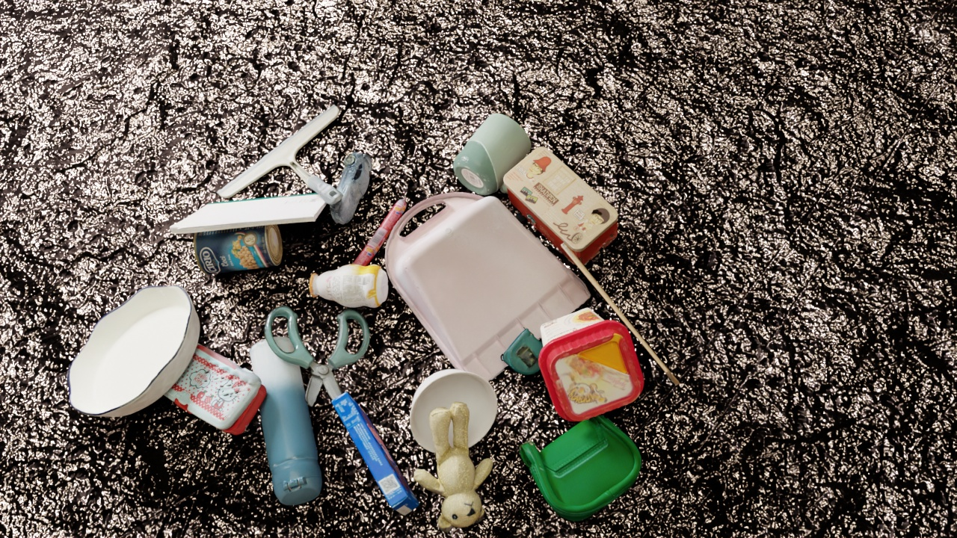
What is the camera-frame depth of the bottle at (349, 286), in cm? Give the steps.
Edges: (309, 286), (388, 286)
Actual size across the line of sight ≈ 11.6 cm
Size in the image = 388 − 309 = 79 px
Focal length ≈ 690 px
Depth = focal length × actual size / size in the image = 690 × 11.6 / 79 = 101.3 cm
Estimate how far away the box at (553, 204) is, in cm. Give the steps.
Edges: (519, 161), (604, 247)
Actual size across the line of sight ≈ 17.8 cm
Size in the image = √((604 − 519)² + (247 − 161)²) = 121 px
Depth = focal length × actual size / size in the image = 690 × 17.8 / 121 = 101.5 cm
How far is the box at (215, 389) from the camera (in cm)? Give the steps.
Edges: (184, 371), (257, 412)
Actual size across the line of sight ≈ 11.3 cm
Size in the image = √((257 − 184)² + (412 − 371)²) = 84 px
Depth = focal length × actual size / size in the image = 690 × 11.3 / 84 = 92.8 cm
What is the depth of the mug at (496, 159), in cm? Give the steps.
Edges: (516, 122), (467, 188)
Actual size across the line of sight ≈ 12.9 cm
Size in the image = √((516 − 467)² + (188 − 122)²) = 82 px
Depth = focal length × actual size / size in the image = 690 × 12.9 / 82 = 108.5 cm
